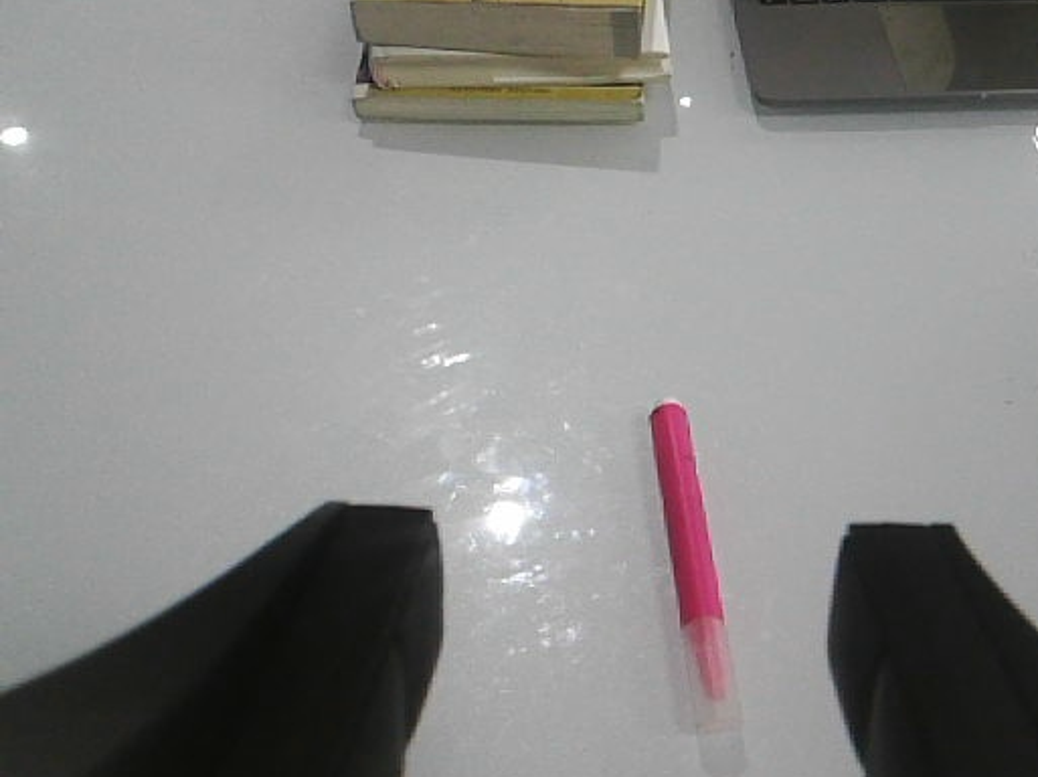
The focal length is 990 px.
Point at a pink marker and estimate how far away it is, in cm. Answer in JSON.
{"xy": [672, 438], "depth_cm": 39.6}
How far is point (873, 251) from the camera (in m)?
0.48
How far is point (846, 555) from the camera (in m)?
0.10
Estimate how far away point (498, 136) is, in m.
0.53
